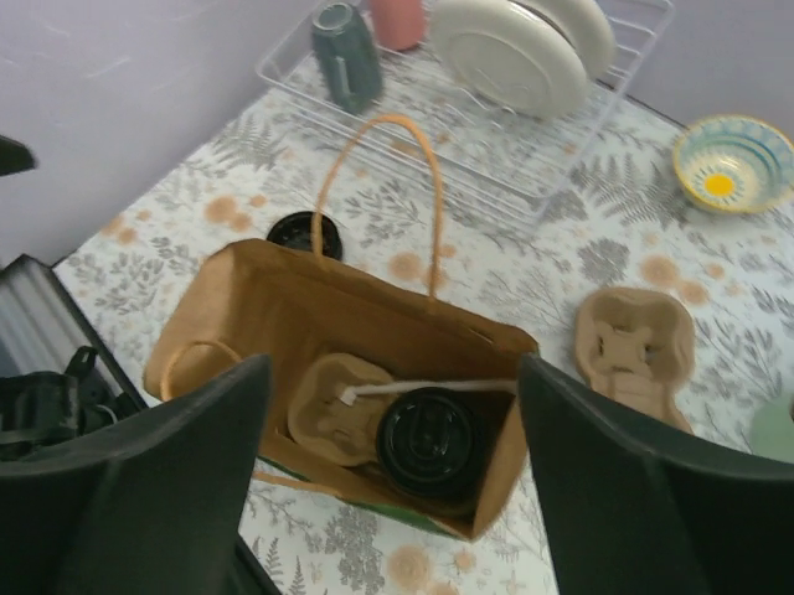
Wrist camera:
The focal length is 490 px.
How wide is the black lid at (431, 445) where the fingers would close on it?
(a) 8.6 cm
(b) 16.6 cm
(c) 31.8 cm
a
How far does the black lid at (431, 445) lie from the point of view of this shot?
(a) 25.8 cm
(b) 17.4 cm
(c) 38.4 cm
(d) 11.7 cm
c
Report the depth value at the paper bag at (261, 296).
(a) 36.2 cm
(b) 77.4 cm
a
